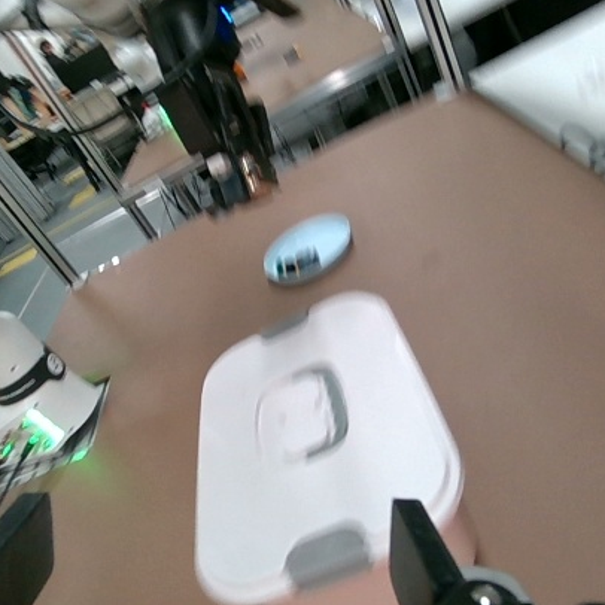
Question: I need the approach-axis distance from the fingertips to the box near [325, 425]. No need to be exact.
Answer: 37 cm

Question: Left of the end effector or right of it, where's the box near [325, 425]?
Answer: right

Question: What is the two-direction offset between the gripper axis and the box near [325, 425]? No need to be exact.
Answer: 7 cm to the right, then 10 cm down

